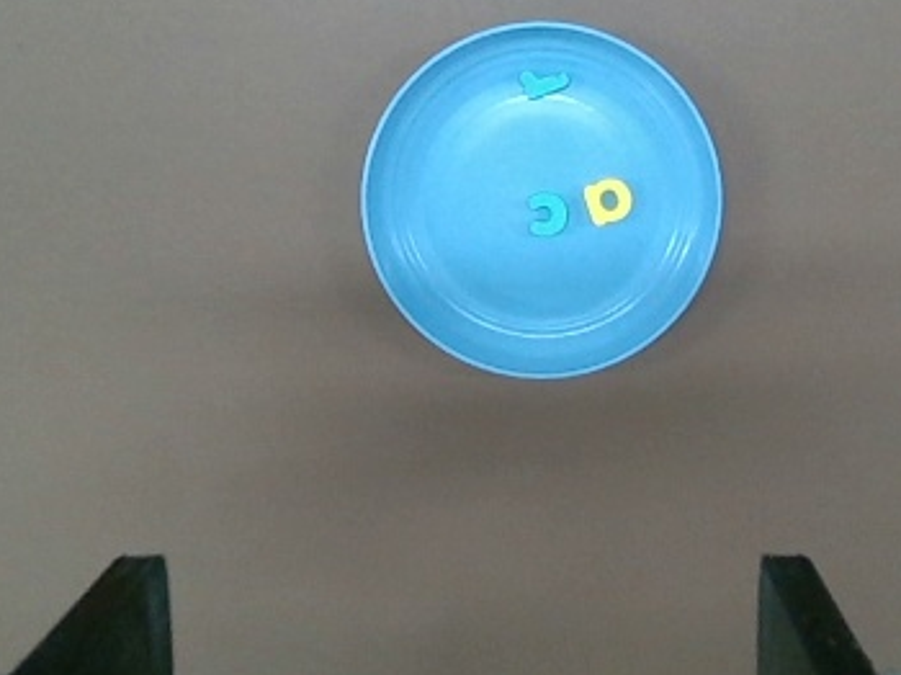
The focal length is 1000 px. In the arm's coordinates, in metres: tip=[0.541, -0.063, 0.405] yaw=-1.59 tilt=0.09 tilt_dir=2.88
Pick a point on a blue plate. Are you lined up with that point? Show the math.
Blue plate: at (541, 181)
Spot straight below the gripper: (527, 186)
Offset right in the picture ~ 0.009 m
Offset up in the picture ~ 0.003 m
Picture right, in the arm's axes = (cos(yaw), sin(yaw)) = (cos(-1.59), sin(-1.59)) = (-0.019, -1.000)
Picture up, in the arm's axes = (-sin(yaw), cos(yaw)) = (1.000, -0.019)
Move = offset right * picture right + offset up * picture up = 0.009 * (-0.019, -1.000) + 0.003 * (1.000, -0.019) = (0.003, -0.009) m
Target = tip + move = (0.541, -0.063) + (0.003, -0.009) = (0.544, -0.072) m
Length of the move = sqrt(0.003**2 + (-0.009)**2) = 0.009 m
Lined up (within 0.02 m)? 0.009 < 0.02, so yes
